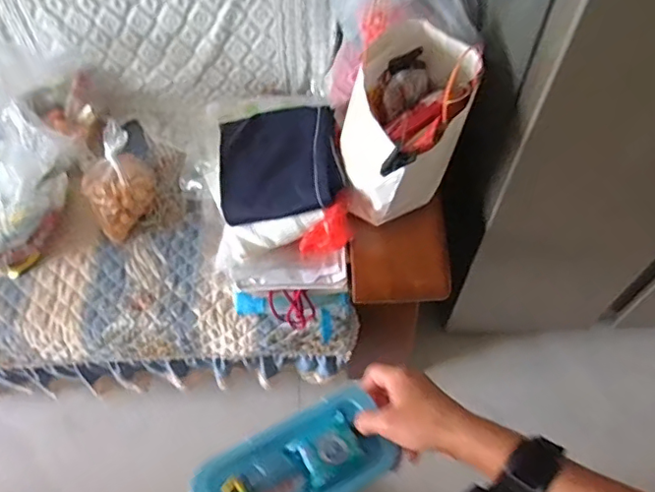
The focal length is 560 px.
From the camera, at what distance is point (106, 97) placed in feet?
4.537

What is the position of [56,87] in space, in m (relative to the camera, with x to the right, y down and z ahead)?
(-0.607, -0.356, 1.258)

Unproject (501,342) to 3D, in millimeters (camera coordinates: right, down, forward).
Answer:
(469, 262, 1519)

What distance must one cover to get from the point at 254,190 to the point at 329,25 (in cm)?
44.2

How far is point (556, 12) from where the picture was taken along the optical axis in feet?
2.480

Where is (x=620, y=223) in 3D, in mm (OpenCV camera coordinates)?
(705, -53, 1354)

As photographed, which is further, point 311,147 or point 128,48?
point 128,48

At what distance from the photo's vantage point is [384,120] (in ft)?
3.310

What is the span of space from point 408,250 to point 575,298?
2.214 feet

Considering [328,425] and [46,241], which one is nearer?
[328,425]

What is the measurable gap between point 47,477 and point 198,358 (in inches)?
20.70

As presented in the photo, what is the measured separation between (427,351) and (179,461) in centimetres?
68.9

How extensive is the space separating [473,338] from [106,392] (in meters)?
0.951

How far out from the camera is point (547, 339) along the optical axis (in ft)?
4.942

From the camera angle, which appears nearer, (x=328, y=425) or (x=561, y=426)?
(x=328, y=425)

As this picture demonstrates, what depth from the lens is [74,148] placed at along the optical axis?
4.046 ft

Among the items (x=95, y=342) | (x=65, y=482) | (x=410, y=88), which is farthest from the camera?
(x=65, y=482)

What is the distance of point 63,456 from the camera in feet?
4.569

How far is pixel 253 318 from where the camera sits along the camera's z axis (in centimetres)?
114.1

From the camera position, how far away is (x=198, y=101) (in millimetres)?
1425

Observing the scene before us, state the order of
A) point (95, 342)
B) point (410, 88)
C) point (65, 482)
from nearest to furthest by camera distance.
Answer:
1. point (410, 88)
2. point (95, 342)
3. point (65, 482)

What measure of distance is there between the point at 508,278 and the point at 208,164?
820mm

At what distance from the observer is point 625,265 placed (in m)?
1.416
